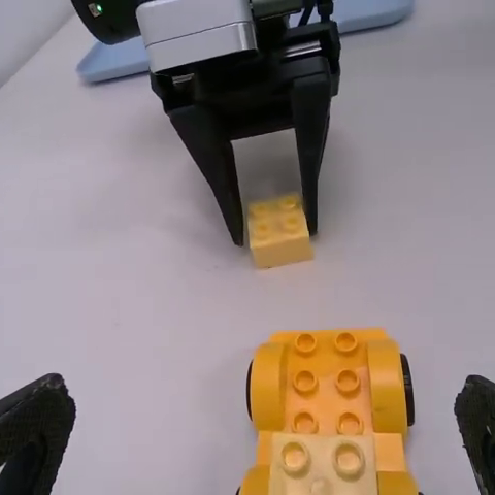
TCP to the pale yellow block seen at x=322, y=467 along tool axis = 0.4in
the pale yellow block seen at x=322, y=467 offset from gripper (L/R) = Right: 0.7in
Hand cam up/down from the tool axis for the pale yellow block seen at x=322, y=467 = Down
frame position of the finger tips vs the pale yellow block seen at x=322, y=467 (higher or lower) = Higher
